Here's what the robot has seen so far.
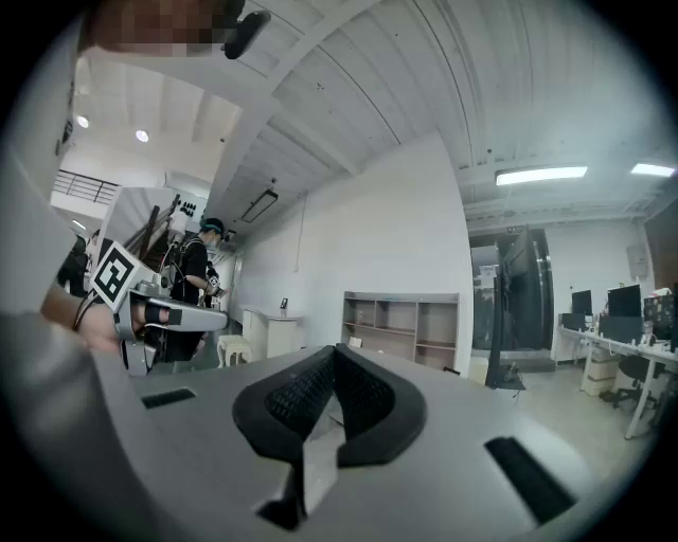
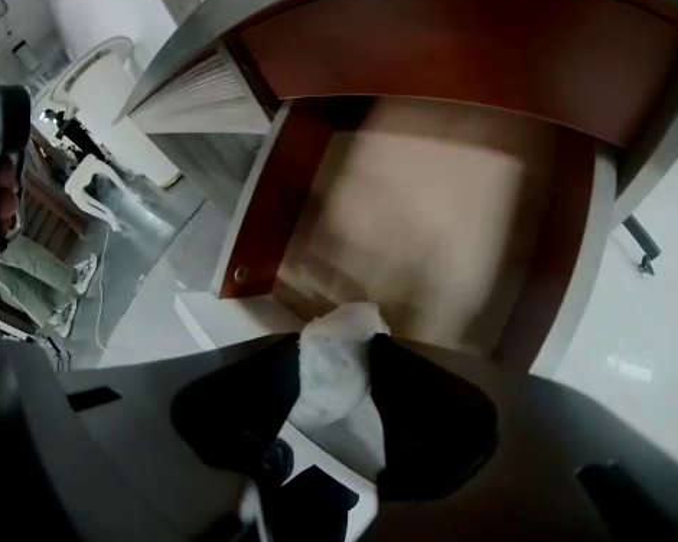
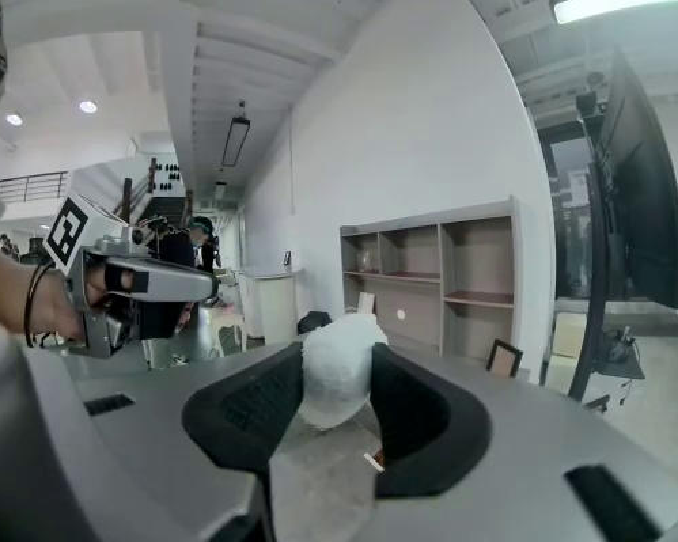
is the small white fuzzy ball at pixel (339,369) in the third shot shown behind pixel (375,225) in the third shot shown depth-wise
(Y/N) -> N
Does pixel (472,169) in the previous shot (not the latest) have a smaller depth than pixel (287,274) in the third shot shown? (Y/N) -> Y
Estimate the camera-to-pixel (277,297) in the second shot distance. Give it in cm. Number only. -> 20
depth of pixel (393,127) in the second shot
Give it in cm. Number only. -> 14
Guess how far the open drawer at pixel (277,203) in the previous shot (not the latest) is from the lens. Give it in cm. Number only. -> 16
